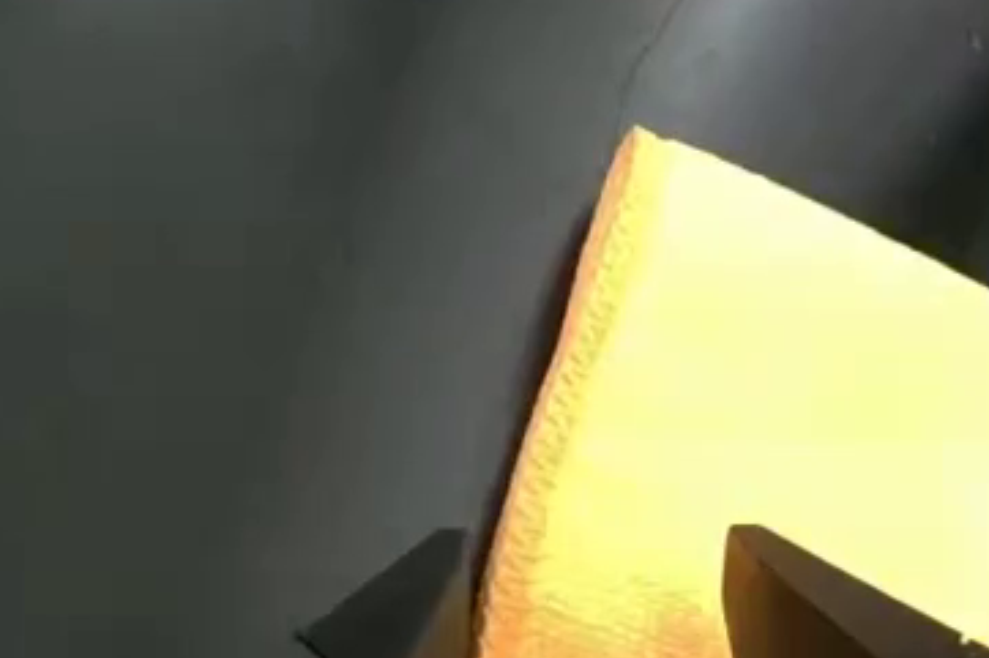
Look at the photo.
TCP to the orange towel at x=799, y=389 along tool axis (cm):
4.2
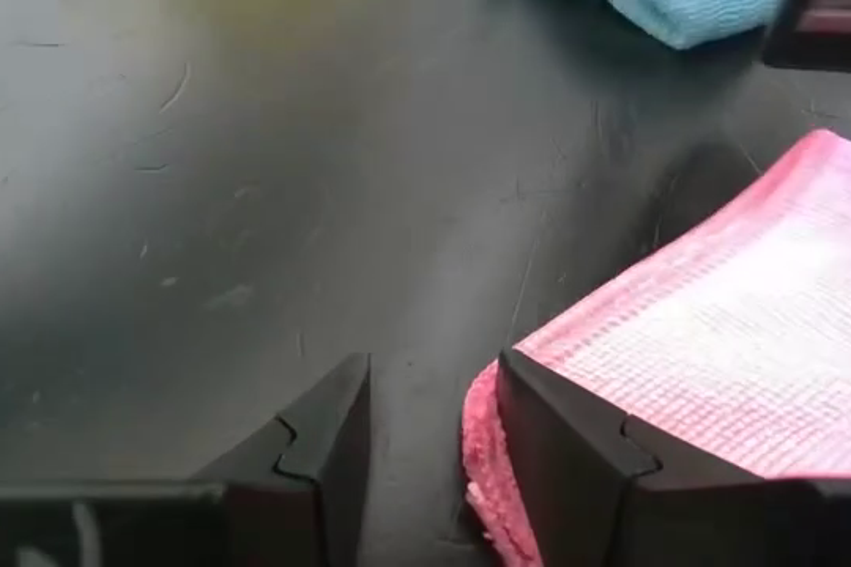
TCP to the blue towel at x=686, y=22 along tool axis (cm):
9.1
